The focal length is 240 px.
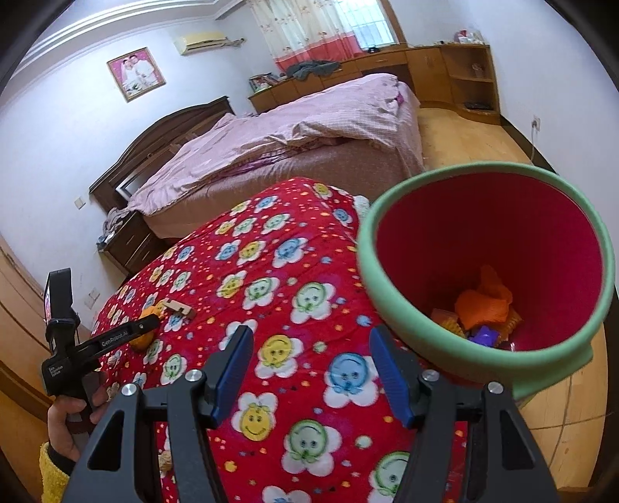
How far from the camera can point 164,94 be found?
5.691 ft

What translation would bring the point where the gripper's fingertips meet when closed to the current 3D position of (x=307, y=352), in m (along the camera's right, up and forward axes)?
(-0.003, -0.023, 0.032)

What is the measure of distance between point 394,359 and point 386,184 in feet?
2.385

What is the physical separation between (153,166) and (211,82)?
155.6 centimetres

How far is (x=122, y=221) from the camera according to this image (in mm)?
1427

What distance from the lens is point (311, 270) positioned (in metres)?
0.211

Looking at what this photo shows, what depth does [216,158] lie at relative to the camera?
113.1 cm

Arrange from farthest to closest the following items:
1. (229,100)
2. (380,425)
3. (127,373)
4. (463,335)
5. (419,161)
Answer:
(229,100) → (419,161) → (463,335) → (127,373) → (380,425)

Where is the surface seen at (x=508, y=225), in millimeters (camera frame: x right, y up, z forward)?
(249, 55, 217)

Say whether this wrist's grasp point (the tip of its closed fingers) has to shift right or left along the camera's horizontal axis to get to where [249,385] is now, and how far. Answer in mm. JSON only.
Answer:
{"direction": "left", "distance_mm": 47}

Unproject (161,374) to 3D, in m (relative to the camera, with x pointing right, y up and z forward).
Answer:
(-0.158, -0.112, 0.198)

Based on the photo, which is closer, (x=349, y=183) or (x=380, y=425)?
(x=380, y=425)

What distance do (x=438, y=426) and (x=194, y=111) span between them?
10.151ft

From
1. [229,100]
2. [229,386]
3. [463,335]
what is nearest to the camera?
[229,386]

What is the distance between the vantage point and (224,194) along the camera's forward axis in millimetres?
1010

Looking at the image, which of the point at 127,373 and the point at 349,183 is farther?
the point at 349,183

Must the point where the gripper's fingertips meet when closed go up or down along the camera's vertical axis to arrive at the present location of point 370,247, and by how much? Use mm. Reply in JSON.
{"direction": "up", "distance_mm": 52}

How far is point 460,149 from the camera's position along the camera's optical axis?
127.7cm

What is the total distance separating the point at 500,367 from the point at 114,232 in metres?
2.119

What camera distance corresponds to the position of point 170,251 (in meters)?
0.395

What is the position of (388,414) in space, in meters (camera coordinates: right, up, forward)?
(0.044, -0.083, 0.112)

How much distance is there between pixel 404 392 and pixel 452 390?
0.057ft

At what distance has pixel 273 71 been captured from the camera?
2.672 meters

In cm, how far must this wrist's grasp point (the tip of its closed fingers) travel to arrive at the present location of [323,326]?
4.2

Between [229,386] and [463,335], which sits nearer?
[229,386]

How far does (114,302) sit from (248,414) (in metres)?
0.464

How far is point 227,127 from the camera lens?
2127mm
